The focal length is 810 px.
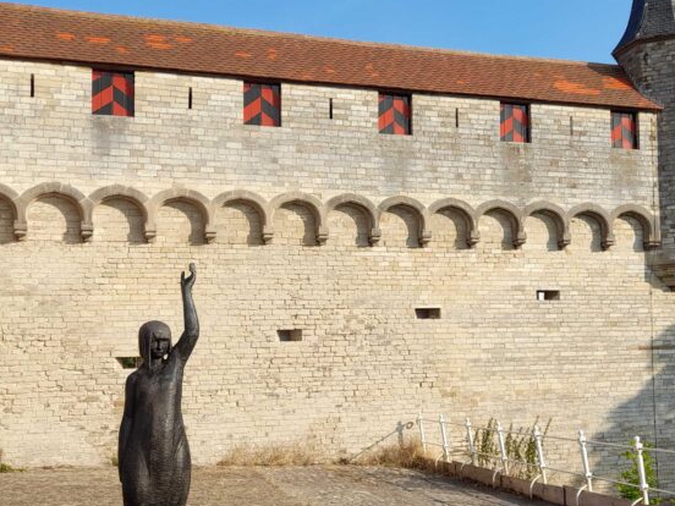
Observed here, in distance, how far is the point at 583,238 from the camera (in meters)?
18.3

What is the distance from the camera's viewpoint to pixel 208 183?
16306mm

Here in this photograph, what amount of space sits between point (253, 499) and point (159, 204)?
22.1 ft

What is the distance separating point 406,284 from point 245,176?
13.2 ft

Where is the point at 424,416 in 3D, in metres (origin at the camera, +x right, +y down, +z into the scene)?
(1.84, 3.44, 16.82)

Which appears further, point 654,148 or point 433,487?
point 654,148

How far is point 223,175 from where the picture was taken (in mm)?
16422

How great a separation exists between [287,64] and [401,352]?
6568 mm

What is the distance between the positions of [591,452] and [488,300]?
407cm

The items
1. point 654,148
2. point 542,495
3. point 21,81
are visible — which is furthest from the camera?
point 654,148

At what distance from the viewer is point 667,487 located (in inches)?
677

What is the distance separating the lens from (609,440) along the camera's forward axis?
17.5 m

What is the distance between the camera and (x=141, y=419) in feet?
15.4

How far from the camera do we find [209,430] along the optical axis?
15607mm

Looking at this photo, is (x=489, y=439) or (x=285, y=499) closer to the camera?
(x=285, y=499)

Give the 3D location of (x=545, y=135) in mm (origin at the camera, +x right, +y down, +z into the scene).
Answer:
(4757, -2684, 18339)

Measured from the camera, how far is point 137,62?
642 inches

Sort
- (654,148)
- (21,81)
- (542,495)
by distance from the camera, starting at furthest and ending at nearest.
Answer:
(654,148) > (21,81) > (542,495)

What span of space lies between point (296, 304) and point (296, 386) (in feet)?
5.40

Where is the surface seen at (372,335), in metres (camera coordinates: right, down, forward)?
(0.73, 1.72, 16.77)

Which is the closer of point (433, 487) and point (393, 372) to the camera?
point (433, 487)

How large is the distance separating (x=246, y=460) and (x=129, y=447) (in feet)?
37.5

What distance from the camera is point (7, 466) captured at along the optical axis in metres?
14.6
